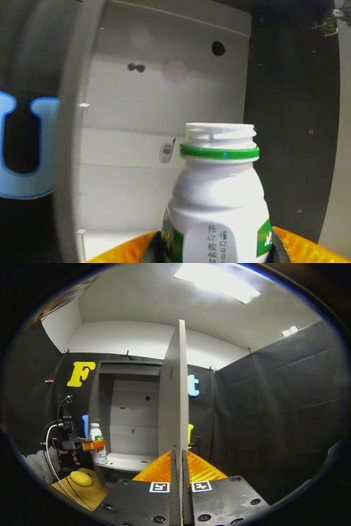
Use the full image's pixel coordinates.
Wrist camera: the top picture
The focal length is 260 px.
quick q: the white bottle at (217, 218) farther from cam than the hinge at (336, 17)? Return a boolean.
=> False
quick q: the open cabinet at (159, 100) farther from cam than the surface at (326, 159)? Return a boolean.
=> True
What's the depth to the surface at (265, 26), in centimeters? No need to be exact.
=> Approx. 51 cm
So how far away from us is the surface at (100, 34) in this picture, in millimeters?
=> Approx. 458 mm
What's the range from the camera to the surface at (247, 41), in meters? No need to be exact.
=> Approx. 0.56 m
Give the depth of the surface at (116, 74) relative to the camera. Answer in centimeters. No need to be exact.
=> Approx. 47 cm
